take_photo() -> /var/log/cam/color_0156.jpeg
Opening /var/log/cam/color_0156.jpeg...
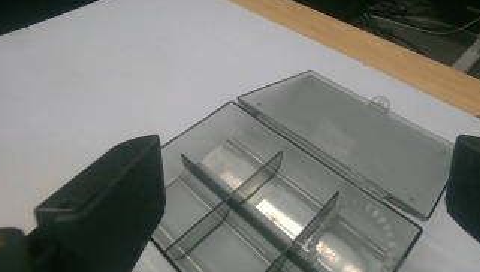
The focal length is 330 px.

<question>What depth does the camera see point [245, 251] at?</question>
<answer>~9.6 in</answer>
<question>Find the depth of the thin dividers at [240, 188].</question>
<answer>~10.0 in</answer>
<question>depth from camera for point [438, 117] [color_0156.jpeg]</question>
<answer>~12.7 in</answer>
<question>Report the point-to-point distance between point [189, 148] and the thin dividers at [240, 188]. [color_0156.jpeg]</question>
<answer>~2.4 in</answer>
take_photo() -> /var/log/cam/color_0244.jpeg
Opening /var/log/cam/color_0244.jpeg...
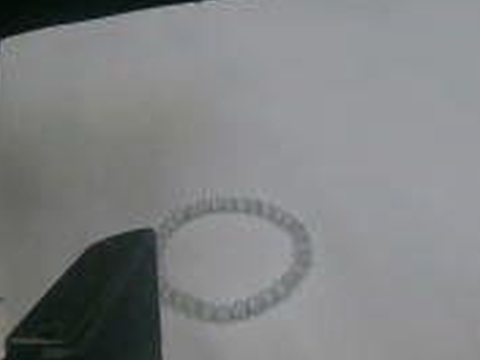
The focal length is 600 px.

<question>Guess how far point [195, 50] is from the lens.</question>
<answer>~14.2 in</answer>
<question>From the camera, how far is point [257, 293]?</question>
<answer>~9.0 in</answer>
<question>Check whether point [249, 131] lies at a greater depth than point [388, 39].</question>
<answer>nope</answer>
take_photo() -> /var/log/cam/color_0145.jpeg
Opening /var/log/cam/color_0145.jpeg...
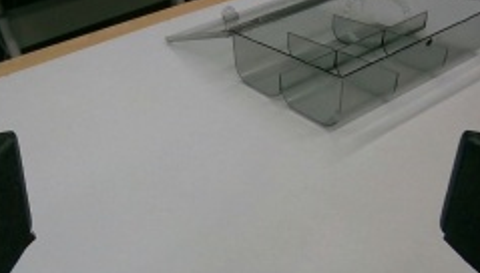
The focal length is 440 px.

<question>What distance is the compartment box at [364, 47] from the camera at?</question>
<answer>~16.7 in</answer>
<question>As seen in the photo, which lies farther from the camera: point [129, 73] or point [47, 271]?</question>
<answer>point [129, 73]</answer>
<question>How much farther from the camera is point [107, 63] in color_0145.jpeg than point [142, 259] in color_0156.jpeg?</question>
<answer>8.4 in</answer>
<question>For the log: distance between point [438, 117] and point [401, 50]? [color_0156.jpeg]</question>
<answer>~6.2 in</answer>
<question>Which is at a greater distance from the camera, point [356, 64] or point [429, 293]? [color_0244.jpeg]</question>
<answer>point [356, 64]</answer>
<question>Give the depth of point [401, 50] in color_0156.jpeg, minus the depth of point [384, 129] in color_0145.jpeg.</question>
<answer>4.5 in</answer>
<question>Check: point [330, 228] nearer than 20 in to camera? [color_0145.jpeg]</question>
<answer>yep</answer>
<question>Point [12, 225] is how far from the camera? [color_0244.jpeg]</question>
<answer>~10.5 in</answer>
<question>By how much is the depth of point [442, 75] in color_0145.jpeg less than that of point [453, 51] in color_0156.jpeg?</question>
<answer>48.0 in</answer>
